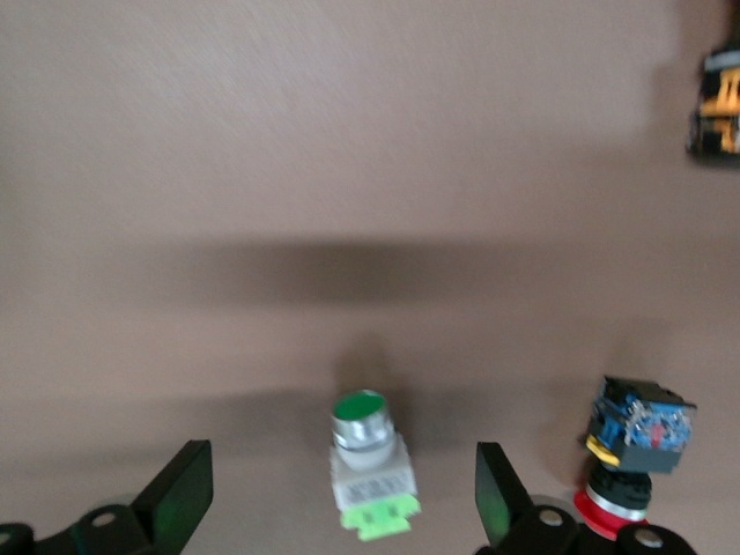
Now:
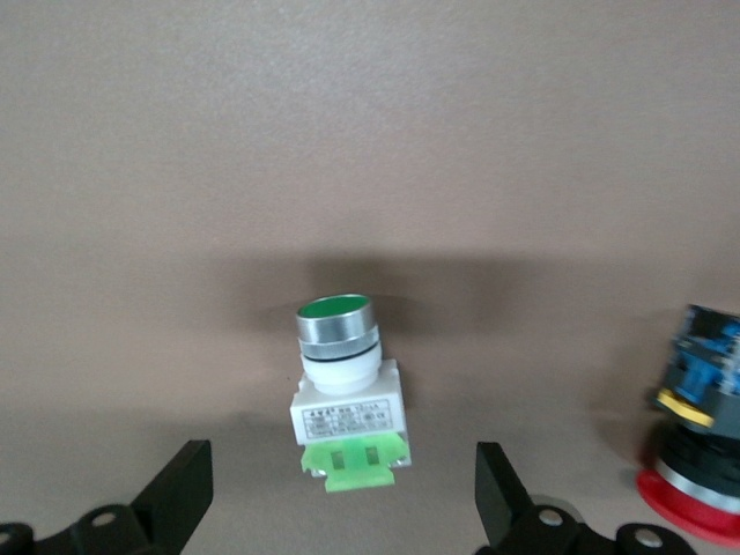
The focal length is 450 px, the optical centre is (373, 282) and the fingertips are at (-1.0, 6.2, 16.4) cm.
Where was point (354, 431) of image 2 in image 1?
[380, 496]
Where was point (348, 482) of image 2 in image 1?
[375, 531]
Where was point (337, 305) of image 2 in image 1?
[361, 407]
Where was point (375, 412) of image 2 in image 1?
[394, 481]
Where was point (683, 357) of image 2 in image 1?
[601, 413]
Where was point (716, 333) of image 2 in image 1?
[621, 400]
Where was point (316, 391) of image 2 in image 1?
[350, 470]
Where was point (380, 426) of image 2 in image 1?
[399, 490]
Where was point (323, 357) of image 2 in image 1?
[355, 448]
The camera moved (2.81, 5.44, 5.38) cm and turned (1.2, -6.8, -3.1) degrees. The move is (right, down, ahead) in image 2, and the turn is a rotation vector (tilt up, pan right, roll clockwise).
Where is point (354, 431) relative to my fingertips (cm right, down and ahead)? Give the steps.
Match in image 1: (380, 496)
Lens distortion: small
Corrected for the turn = (380, 496) rotated by (-1.2, 6.8, 3.1) degrees = (422, 511)
Disparity in y = 511 − 431 = 80 px
Pixels from centre = 511 − 282 = 229 px
Depth = (focal length × move down − pixels from centre × move ahead) / disparity = (450 × 5.44 − 229 × 5.38) / 80 = (2448 − 1232.02) / 80 = 1215.98 / 80 = 15.2 cm
Right of the camera = (x − centre x) × depth / focal length = (354 − 373) × 15.2 / 450 = -0.6 cm
Down from the camera = (y − centre y) × depth / focal length = (431 − 282) × 15.2 / 450 = 5.0 cm
Offset = (right, down, depth) − fingertips = (-0.6, 5.0, 15.2) − (-1.0, 6.2, 16.4) = (0.4, -1.2, -1.2) cm
If I closed now, would that point be between the fingertips? maybe
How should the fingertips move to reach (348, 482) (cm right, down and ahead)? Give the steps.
Match in image 1: (375, 531)
Lens distortion: small
Corrected for the turn = (375, 531) rotated by (-1.2, 6.8, 3.1) degrees = (415, 546)
Disparity in x = 415 − 348 = 67 px
Pixels from centre = 415 − 373 = 42 px
Depth = (focal length × move right − pixels from centre × move ahead) / disparity = (450 × 2.81 − 42 × 5.38) / 67 = (1264.5 − 225.96) / 67 = 1038.54 / 67 = 15.5 cm
Right of the camera = (x − centre x) × depth / focal length = (348 − 373) × 15.5 / 450 = -0.9 cm
Down from the camera = (y − centre y) × depth / focal length = (482 − 282) × 15.5 / 450 = 6.9 cm
Offset = (right, down, depth) − fingertips = (-0.9, 6.9, 15.5) − (-1.0, 6.2, 16.4) = (0.1, 0.7, -0.9) cm
If I closed now, would that point be between the fingertips? yes
